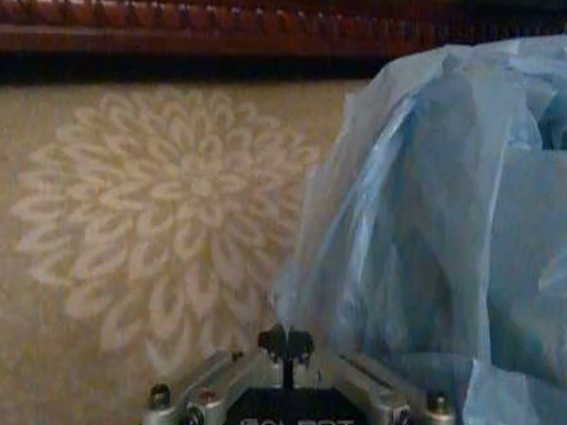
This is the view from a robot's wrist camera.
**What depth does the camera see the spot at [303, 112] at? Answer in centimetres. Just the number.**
77.1

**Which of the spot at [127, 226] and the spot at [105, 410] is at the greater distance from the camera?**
spot at [127, 226]

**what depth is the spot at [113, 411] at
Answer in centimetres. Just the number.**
35.0

